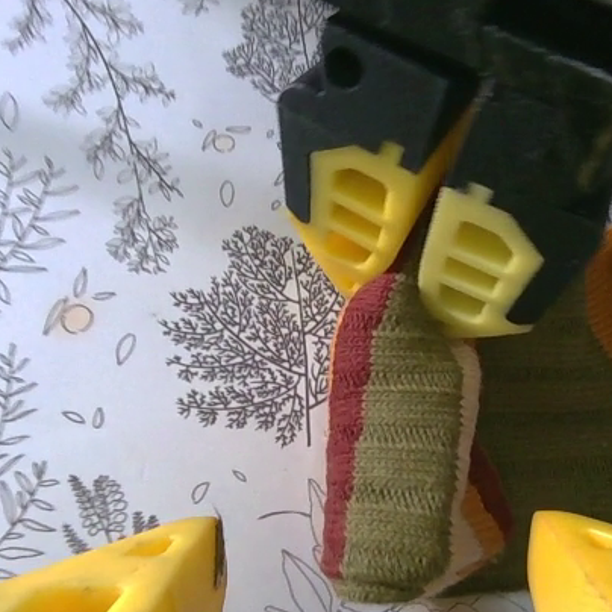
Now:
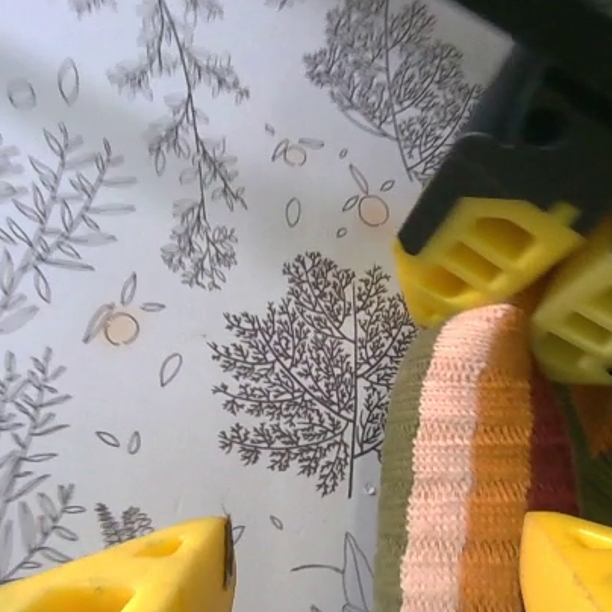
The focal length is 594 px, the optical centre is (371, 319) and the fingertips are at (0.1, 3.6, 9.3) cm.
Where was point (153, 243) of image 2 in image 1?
[99, 239]
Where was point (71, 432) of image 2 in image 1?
[40, 415]
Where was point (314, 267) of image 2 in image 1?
[252, 239]
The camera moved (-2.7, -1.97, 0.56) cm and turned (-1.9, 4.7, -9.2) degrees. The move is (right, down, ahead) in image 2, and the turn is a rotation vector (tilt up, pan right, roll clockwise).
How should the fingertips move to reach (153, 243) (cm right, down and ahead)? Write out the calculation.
Same point in image 1: (99, 239)
Lens distortion: small
Without the rotation = (99, 239) rotated by (1.9, -4.7, 9.2) degrees = (55, 167)
Parallax in x = 55 - 153 = -98 px
Pixels from centre = 55 - 371 = -316 px
Depth = (focal length * move right - pixels from centre * move ahead) / parallax = (594 * (-2.7) - (-316) * 0.56) / (-98) = (-1603.8 - (-176.96)) / (-98) = -1426.84 / (-98) = 14.6 cm
Right of the camera = (x - centre x) * depth / focal length = (153 - 371) * 14.6 / 594 = -5.4 cm
Down from the camera = (y - centre y) * depth / focal length = (243 - 319) * 14.6 / 594 = -1.9 cm
From the fingertips = (right, down, depth) - fingertips = (-5.4, -1.9, 14.6) - (0.1, 3.6, 9.3) = (-5.5, -5.5, 5.3) cm
Would closing now pinch that exact spot? no
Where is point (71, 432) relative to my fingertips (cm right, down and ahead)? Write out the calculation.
Same point in image 1: (40, 415)
Lens distortion: small
Without the rotation = (40, 415) rotated by (1.9, -4.7, 9.2) degrees = (-36, 339)
Parallax in x = -36 - 71 = -107 px
Pixels from centre = -36 - 371 = -407 px
Depth = (focal length * move right - pixels from centre * move ahead) / parallax = (594 * (-2.7) - (-407) * 0.56) / (-107) = (-1603.8 - (-227.92)) / (-107) = -1375.88 / (-107) = 12.9 cm
Right of the camera = (x - centre x) * depth / focal length = (71 - 371) * 12.9 / 594 = -6.5 cm
Down from the camera = (y - centre y) * depth / focal length = (432 - 319) * 12.9 / 594 = 2.5 cm
From the fingertips = (right, down, depth) - fingertips = (-6.5, 2.5, 12.9) - (0.1, 3.6, 9.3) = (-6.6, -1.1, 3.6) cm
Would closing now pinch that exact spot? no
